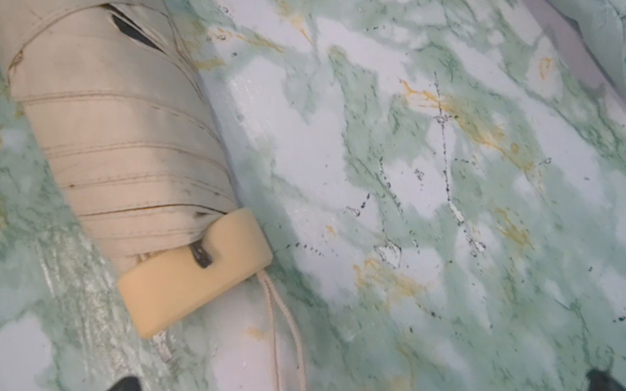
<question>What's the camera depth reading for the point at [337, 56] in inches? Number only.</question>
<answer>8.6</answer>
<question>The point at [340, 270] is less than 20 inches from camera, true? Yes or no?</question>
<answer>yes</answer>
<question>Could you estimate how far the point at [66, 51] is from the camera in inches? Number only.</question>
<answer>6.6</answer>
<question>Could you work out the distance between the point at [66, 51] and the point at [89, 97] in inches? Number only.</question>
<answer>0.7</answer>
